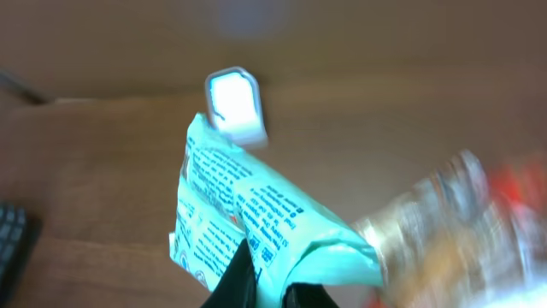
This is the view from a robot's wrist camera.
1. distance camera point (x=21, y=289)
21.3 inches.
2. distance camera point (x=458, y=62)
20.9 inches.
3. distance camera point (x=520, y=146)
17.4 inches.
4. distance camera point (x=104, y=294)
19.4 inches.
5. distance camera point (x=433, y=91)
20.8 inches.
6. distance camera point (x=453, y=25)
18.4 inches.
